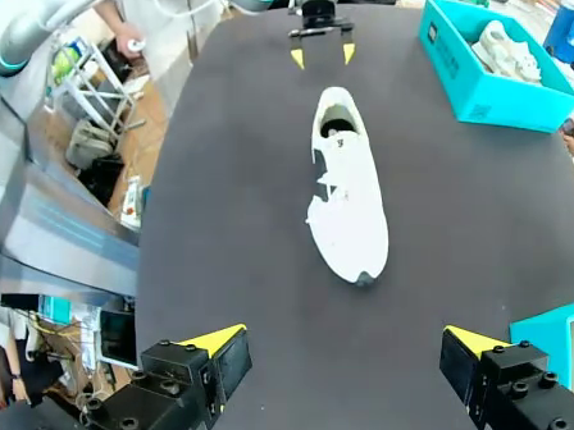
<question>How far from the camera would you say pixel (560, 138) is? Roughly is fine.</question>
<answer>The camera is 39 cm from pixel (560, 138).</answer>
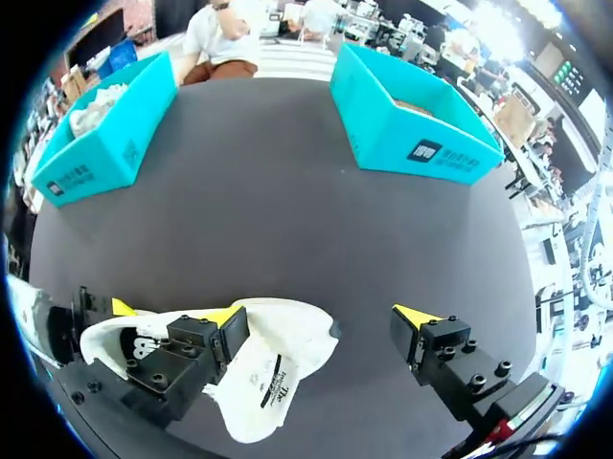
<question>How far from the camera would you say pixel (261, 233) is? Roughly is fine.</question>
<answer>The camera is 26 cm from pixel (261, 233).</answer>
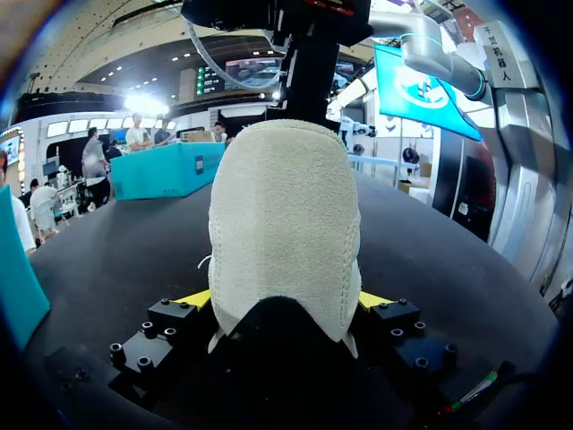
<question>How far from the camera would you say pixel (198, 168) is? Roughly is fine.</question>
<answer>The camera is 50 cm from pixel (198, 168).</answer>
